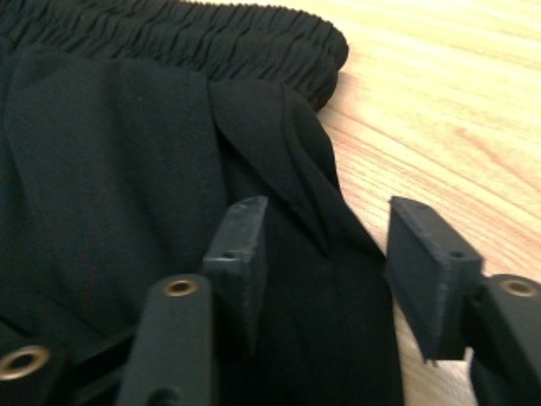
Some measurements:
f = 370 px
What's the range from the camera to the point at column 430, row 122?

13.6 cm

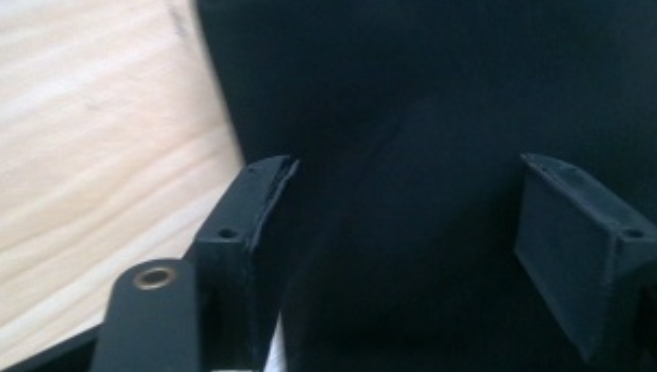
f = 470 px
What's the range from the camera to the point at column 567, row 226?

8.0 cm

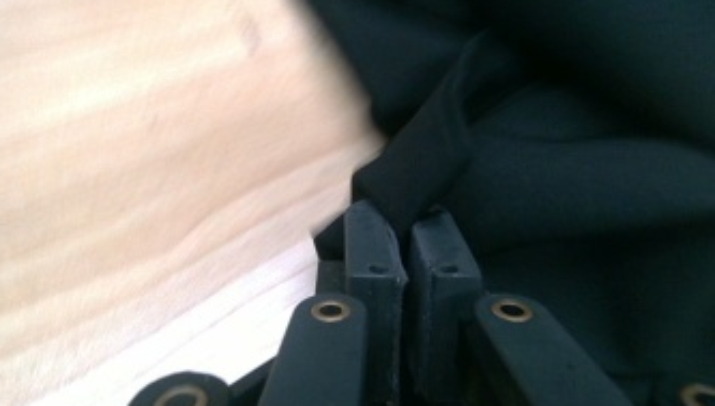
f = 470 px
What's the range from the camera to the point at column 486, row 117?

15.9 cm

